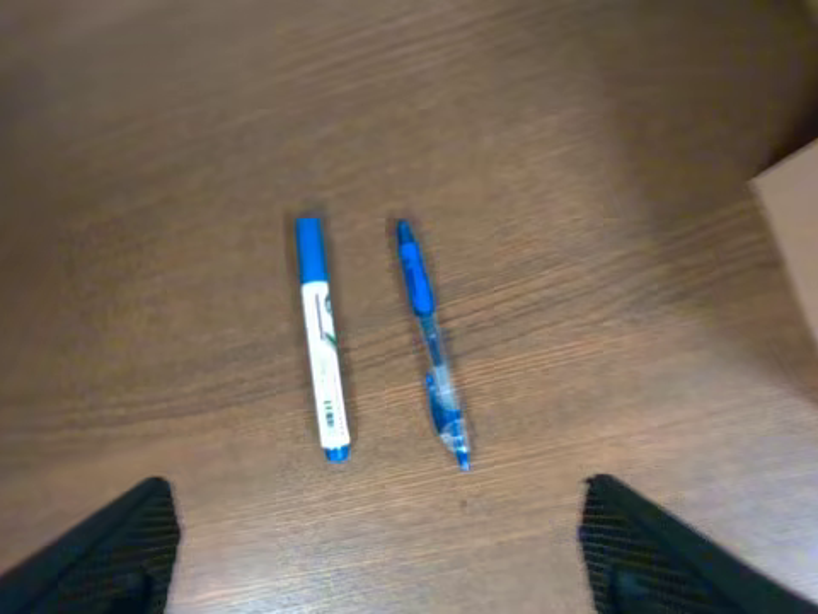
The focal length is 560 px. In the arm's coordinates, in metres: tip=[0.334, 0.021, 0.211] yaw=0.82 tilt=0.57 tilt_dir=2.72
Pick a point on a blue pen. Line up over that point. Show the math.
Blue pen: pixel (447, 417)
Going straight down, the gripper lands at: (465, 399)
Offset right in the image ≈ -0.010 m
Offset up in the image ≈ -0.009 m
Image right, in the arm's axes = (cos(yaw), sin(yaw)) = (cos(0.82), sin(0.82)) = (0.682, 0.731)
Image up, in the arm's axes = (-sin(yaw), cos(yaw)) = (-0.731, 0.682)
Move = offset right * image right + offset up * image up = -0.010 * (0.682, 0.731) + (-0.009) * (-0.731, 0.682) = (0.000, -0.013) m
New position = tip + move = (0.334, 0.021) + (0.000, -0.013) = (0.334, 0.008) m
Distance to move = sqrt(0.000^2 + (-0.013)^2) = 0.013 m
Already lined up (within 0.02 m)? 0.013 < 0.02, so yes
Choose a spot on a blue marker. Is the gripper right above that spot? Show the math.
Blue marker: pixel (322, 343)
Going straight down, the gripper lands at: (465, 399)
Offset right in the image ≈ -0.078 m
Offset up in the image ≈ 0.031 m
Image right, in the arm's axes = (cos(yaw), sin(yaw)) = (cos(0.82), sin(0.82)) = (0.682, 0.731)
Image up, in the arm's axes = (-sin(yaw), cos(yaw)) = (-0.731, 0.682)
Move = offset right * image right + offset up * image up = -0.078 * (0.682, 0.731) + 0.031 * (-0.731, 0.682) = (-0.076, -0.036) m
New position = tip + move = (0.334, 0.021) + (-0.076, -0.036) = (0.258, -0.015) m
Distance to move = sqrt((-0.076)^2 + (-0.036)^2) = 0.084 m
Lined up (within 0.02 m)? 0.084 >= 0.02, so no
